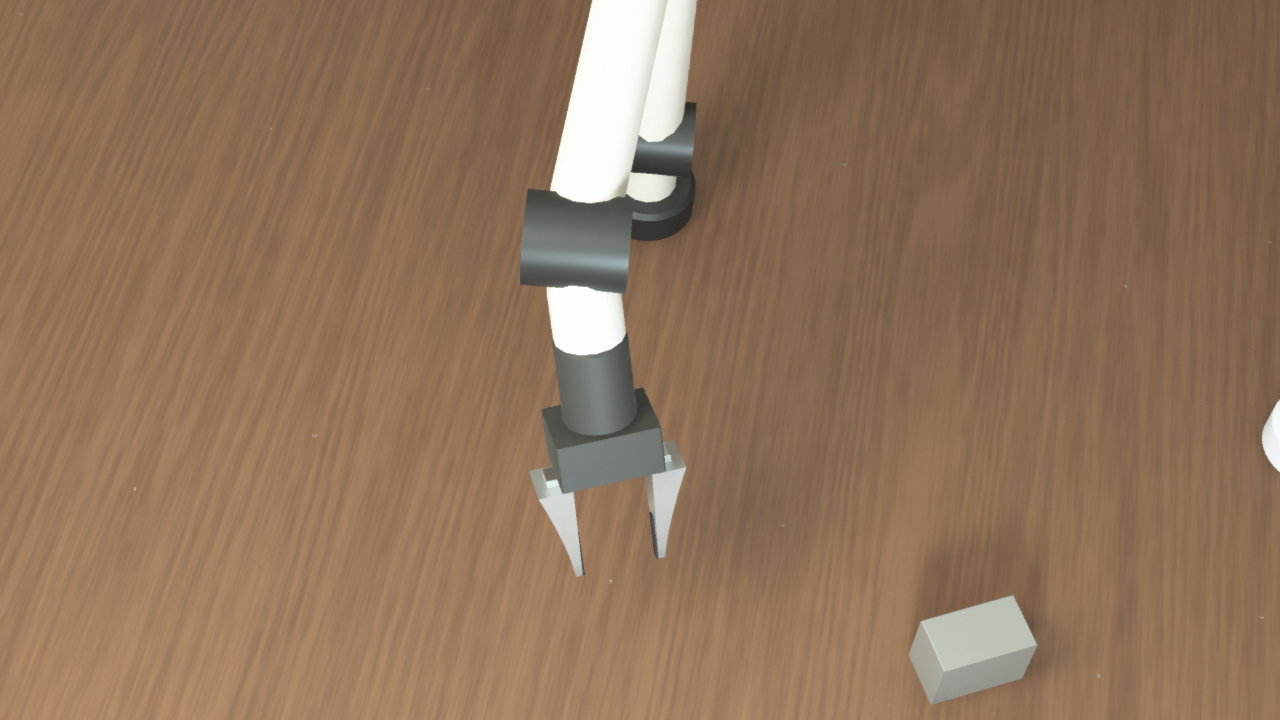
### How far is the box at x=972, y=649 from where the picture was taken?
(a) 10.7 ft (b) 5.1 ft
(b)

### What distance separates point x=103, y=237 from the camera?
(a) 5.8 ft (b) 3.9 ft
(a)

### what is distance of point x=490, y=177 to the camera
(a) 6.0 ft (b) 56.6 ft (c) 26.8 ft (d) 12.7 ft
(a)

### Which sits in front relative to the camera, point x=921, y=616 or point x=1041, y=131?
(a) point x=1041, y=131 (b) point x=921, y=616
(b)

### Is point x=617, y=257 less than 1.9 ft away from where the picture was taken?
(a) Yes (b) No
(b)

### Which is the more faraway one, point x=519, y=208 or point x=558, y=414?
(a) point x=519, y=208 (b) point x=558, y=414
(a)

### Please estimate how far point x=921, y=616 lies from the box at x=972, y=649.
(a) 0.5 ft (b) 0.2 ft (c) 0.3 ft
(c)

